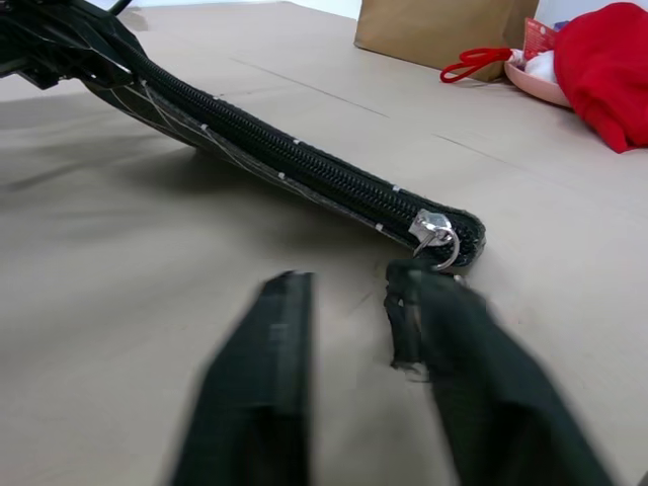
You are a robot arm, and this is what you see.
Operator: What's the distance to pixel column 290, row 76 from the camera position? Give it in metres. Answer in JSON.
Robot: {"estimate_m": 0.475}
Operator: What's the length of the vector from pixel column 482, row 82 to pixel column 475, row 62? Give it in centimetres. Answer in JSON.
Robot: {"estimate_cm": 4.7}
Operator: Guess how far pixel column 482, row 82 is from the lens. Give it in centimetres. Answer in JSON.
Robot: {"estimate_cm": 54.3}
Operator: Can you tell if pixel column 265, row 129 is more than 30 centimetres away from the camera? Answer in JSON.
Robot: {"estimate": false}
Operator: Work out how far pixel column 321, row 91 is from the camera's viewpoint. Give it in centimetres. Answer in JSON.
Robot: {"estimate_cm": 44.2}
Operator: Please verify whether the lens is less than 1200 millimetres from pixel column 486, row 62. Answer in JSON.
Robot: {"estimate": true}
